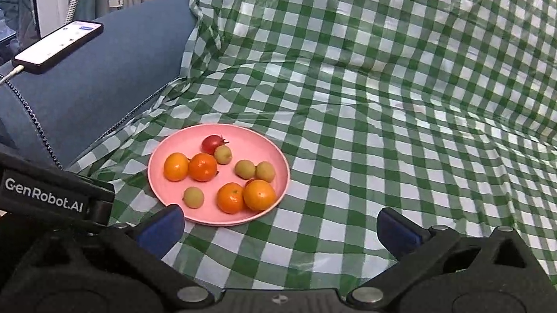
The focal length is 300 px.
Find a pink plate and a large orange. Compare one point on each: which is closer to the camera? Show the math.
Pink plate: pixel (245, 144), depth: about 48.2 cm
Large orange: pixel (259, 194), depth: about 35.9 cm
Depths: 35.9 < 48.2
Closer: large orange
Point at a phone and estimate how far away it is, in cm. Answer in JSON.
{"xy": [53, 47], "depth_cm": 32.4}
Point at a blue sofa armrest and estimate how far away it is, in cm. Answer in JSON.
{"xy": [53, 114], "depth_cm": 30.1}
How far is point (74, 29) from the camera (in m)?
0.38
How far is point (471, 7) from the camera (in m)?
0.61
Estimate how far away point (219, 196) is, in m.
0.37
